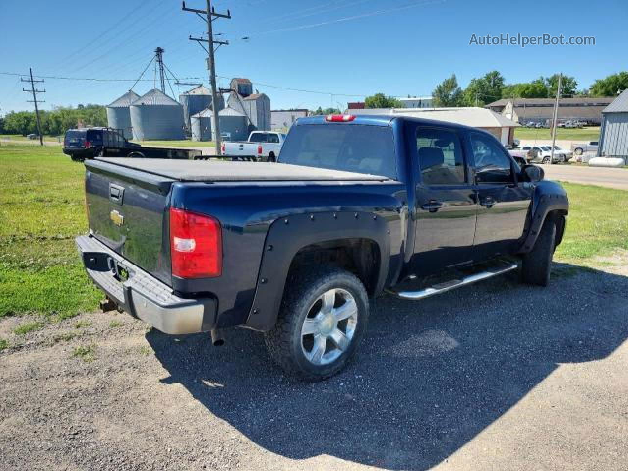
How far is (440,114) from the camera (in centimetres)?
3197

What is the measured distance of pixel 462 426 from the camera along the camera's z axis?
288 centimetres

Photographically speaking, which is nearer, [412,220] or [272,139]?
[412,220]

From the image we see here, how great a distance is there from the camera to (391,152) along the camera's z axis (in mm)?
3789

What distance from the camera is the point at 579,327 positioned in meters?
4.47

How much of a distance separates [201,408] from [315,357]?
0.84 m

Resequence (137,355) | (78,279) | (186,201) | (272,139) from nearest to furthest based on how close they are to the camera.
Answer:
(186,201) < (137,355) < (78,279) < (272,139)

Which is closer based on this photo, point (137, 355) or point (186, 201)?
point (186, 201)

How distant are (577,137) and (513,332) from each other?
246 feet

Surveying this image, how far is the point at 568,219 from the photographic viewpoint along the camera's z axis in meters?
10.3

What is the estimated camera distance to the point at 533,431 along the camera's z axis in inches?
113

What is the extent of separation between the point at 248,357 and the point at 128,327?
1204 millimetres

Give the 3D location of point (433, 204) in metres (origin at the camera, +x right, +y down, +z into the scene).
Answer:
(1.00, -0.26, 3.82)

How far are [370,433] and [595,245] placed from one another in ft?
22.2

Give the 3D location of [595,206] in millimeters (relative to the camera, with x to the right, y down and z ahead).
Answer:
(7644, -781, 12403)

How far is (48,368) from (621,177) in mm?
27292

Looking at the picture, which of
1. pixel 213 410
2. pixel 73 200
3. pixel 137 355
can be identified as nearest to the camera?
pixel 213 410

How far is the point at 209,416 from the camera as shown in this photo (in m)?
2.86

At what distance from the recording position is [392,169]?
3739mm

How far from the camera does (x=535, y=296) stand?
17.3ft

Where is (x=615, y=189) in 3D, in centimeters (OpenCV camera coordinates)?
(1146, -176, 1735)

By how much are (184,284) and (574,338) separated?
3603 mm

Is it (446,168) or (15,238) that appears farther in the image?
(15,238)
